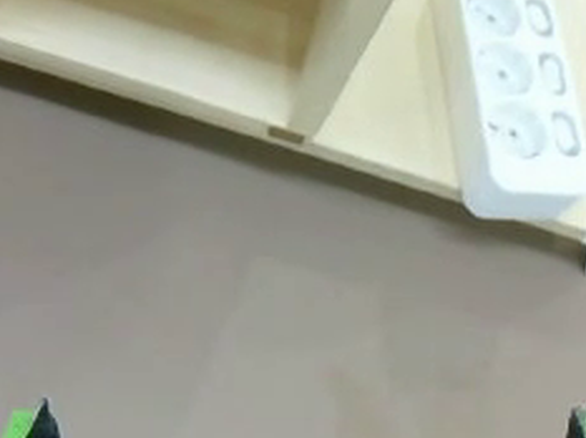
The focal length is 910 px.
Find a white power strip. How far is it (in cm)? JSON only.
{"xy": [506, 61], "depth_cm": 54.0}
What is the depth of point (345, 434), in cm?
52.0
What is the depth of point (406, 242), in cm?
57.7
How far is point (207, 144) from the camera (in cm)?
57.6
